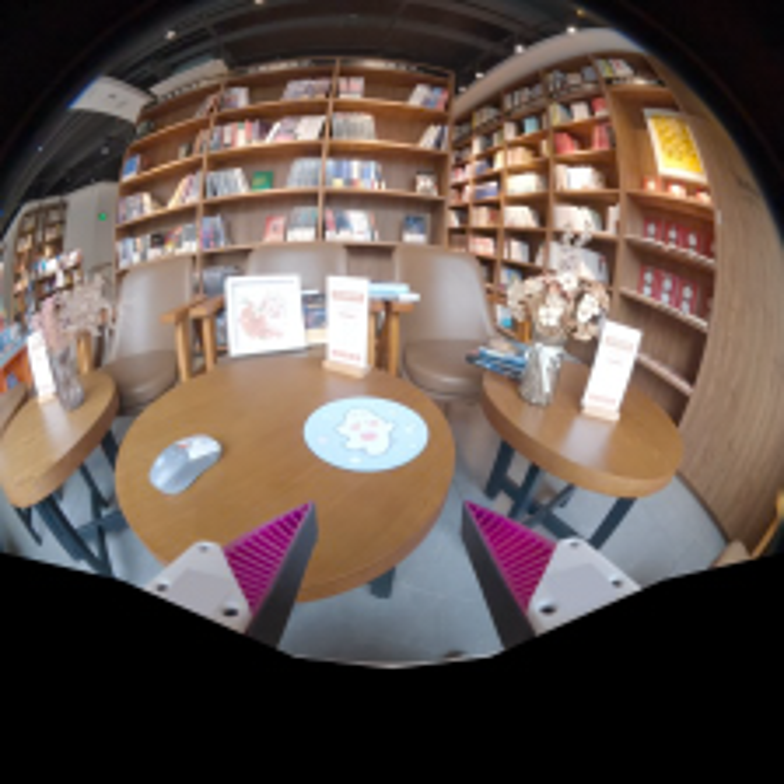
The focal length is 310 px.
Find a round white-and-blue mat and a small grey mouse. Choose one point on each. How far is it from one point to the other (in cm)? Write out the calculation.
Round white-and-blue mat: at (365, 432), depth: about 48.5 cm
Small grey mouse: at (183, 453), depth: about 34.2 cm
Offset across the image: about 24.4 cm
Depth offset = 48.5 - 34.2 = 14.3 cm
Total distance = sqrt(offset across the image^2 + depth offset^2) = sqrt(24.4^2 + 14.3^2) = 28.3 cm
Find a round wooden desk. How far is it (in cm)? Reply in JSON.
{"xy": [281, 474], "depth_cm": 38.5}
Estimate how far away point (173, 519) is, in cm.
27.6
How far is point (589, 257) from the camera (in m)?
1.804
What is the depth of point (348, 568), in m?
0.269
